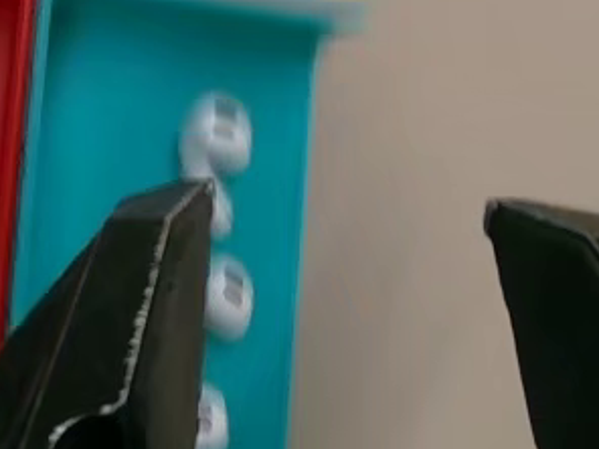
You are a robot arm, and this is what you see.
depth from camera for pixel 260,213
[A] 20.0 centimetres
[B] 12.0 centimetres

[A]

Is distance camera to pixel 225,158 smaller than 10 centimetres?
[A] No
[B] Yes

[A]

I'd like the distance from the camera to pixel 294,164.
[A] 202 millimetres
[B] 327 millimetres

[A]

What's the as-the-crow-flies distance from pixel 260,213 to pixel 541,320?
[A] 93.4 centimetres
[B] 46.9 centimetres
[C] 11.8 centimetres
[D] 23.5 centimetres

[C]

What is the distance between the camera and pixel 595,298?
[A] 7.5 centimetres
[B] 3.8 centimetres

[A]

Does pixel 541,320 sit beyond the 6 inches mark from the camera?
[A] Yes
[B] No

[B]

